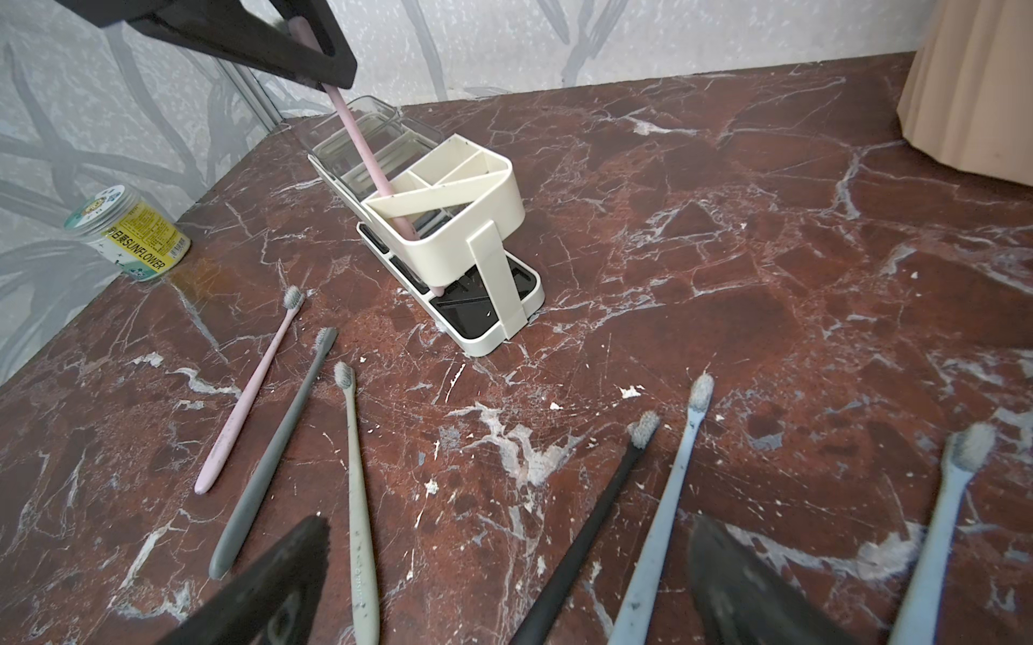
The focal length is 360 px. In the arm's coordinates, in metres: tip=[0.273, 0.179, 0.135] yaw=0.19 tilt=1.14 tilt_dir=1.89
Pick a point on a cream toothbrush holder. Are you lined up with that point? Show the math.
Cream toothbrush holder: at (457, 195)
Where the gripper would land if lowered straight down: (567, 578)
Offset right in the picture: about -0.037 m
Offset up in the picture: about 0.177 m
Picture right, in the arm's axes = (cos(yaw), sin(yaw)) = (cos(0.19), sin(0.19)) = (0.982, 0.189)
Picture up, in the arm's axes = (-sin(yaw), cos(yaw)) = (-0.189, 0.982)
Move = offset right * picture right + offset up * picture up = -0.037 * (0.982, 0.189) + 0.177 * (-0.189, 0.982) = (-0.070, 0.167) m
Goal = tip + move = (0.273, 0.179) + (-0.070, 0.167) = (0.203, 0.346) m
Length of the move = sqrt((-0.070)^2 + 0.167^2) = 0.181 m
Lined up (within 0.02 m)? 0.181 >= 0.02, so no
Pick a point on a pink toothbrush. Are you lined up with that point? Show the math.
Pink toothbrush: at (292, 299)
Where the gripper would land if lowered straight down: (567, 578)
Offset right in the picture: about -0.254 m
Offset up in the picture: about 0.223 m
Picture right, in the arm's axes = (cos(yaw), sin(yaw)) = (cos(0.19), sin(0.19)) = (0.982, 0.189)
Picture up, in the arm's axes = (-sin(yaw), cos(yaw)) = (-0.189, 0.982)
Move = offset right * picture right + offset up * picture up = -0.254 * (0.982, 0.189) + 0.223 * (-0.189, 0.982) = (-0.292, 0.171) m
Goal = tip + move = (0.273, 0.179) + (-0.292, 0.171) = (-0.019, 0.350) m
Length of the move = sqrt((-0.292)^2 + 0.171^2) = 0.338 m
Lined up (within 0.02 m)? 0.338 >= 0.02, so no
